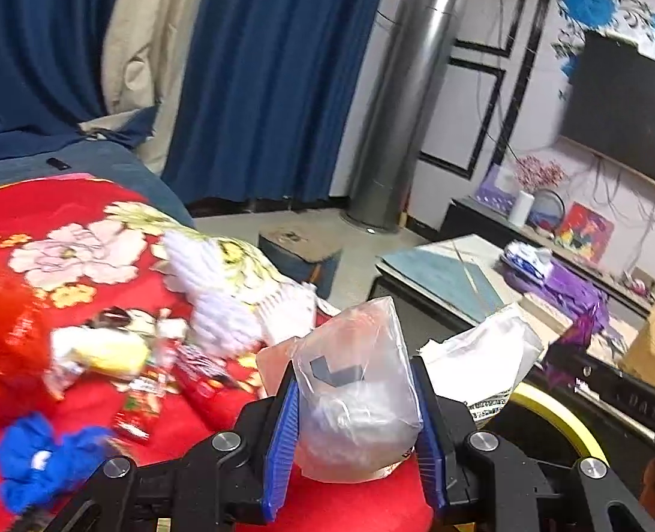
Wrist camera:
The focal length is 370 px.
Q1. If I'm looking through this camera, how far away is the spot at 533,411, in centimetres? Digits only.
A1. 42.9

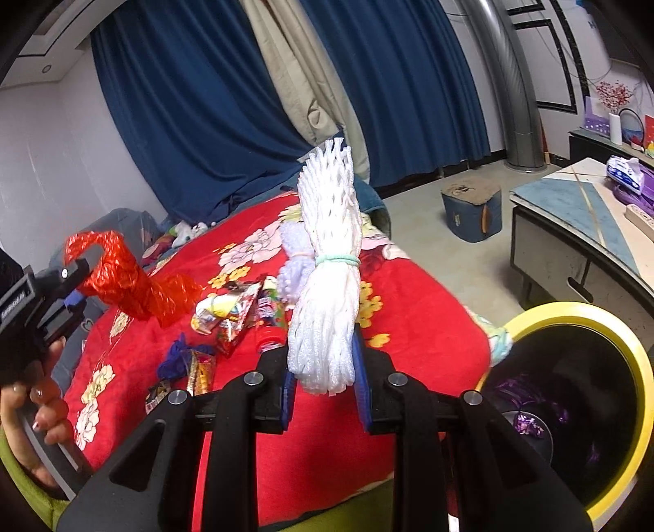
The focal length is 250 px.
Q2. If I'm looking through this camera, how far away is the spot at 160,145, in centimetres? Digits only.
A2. 129.7

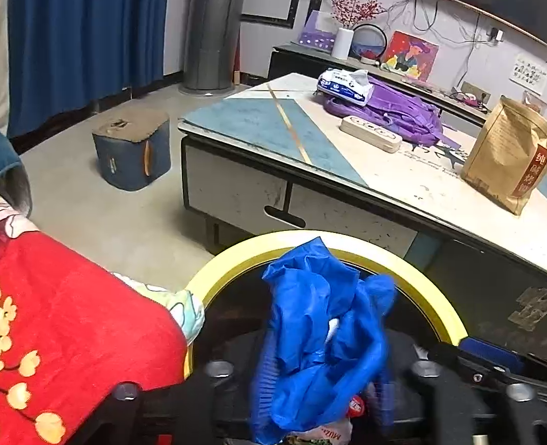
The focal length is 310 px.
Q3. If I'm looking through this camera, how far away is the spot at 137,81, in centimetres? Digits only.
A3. 184.7

